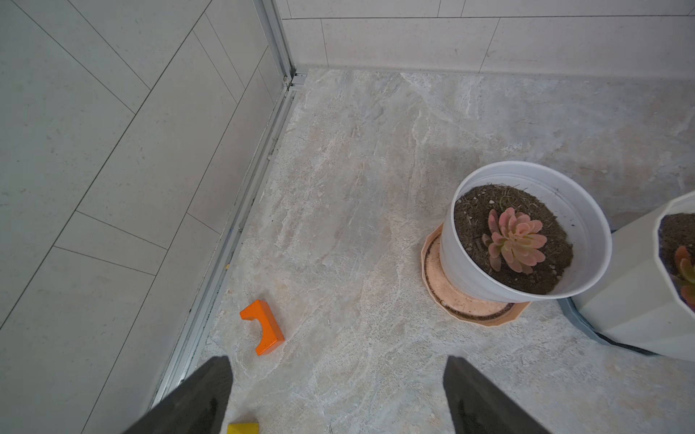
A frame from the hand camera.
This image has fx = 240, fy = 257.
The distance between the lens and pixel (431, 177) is thirty-nine centimetres.
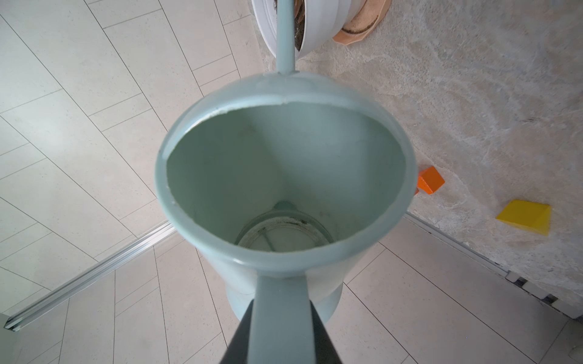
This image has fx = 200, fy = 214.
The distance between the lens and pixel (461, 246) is thirty-six centimetres.
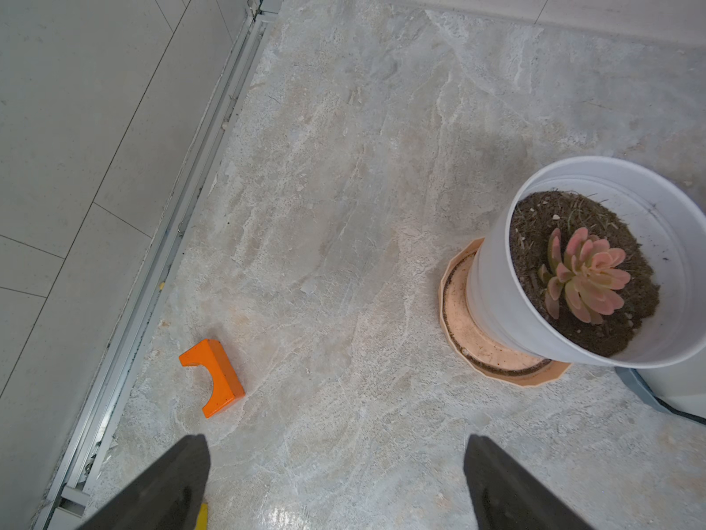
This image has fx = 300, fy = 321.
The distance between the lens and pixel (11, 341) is twenty-three centimetres.
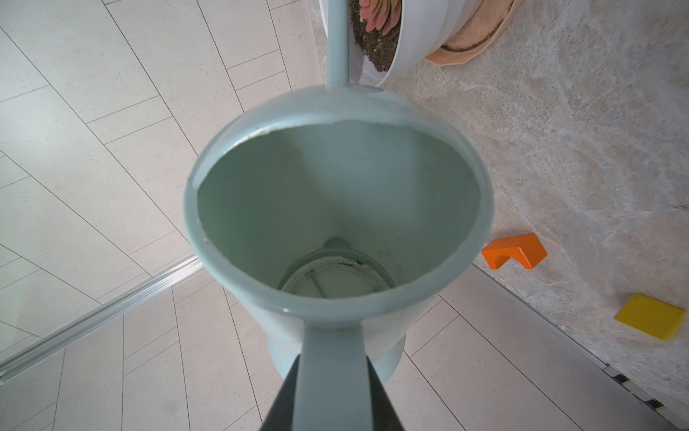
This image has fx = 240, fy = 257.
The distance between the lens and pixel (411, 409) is thirty-six centimetres.
